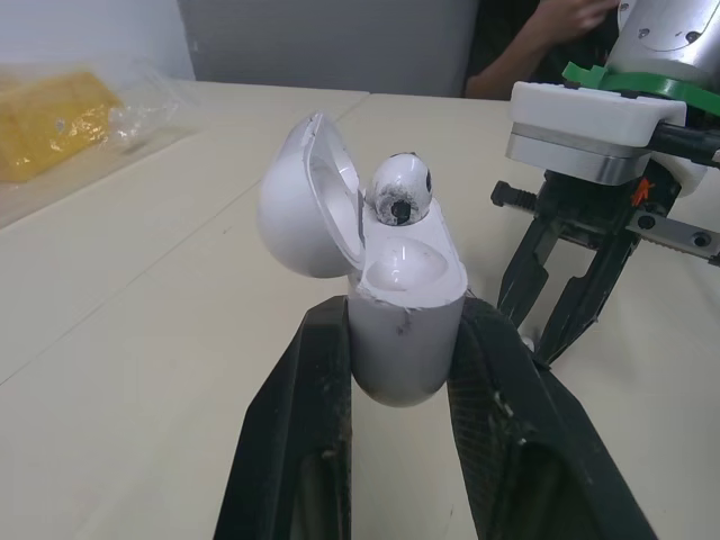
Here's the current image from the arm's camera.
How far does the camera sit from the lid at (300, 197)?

0.069 meters.

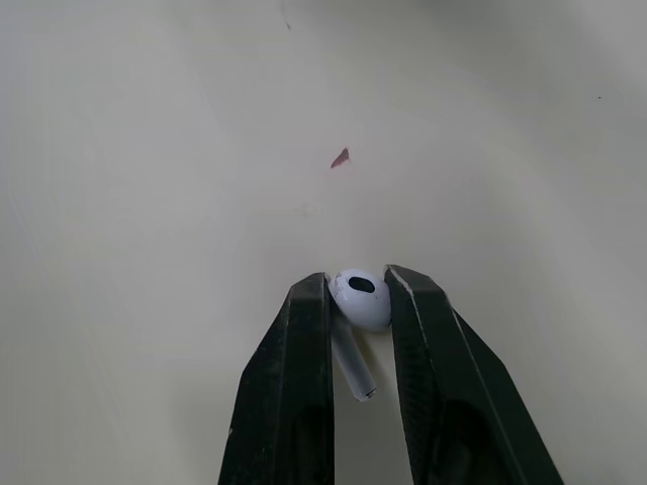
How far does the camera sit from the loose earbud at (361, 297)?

0.092 meters.

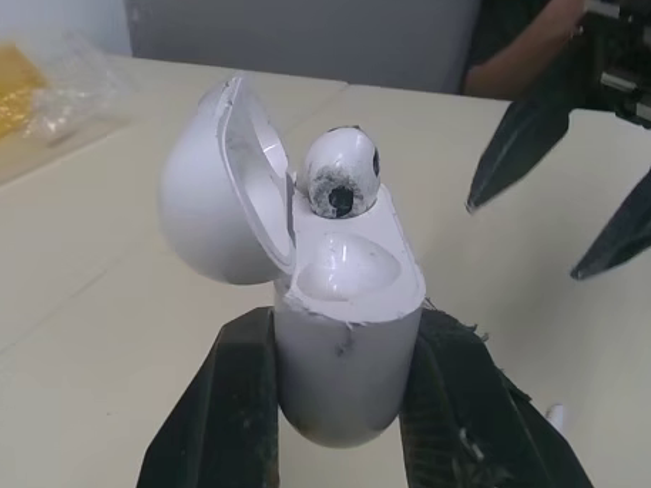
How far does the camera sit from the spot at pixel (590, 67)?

0.198 meters.

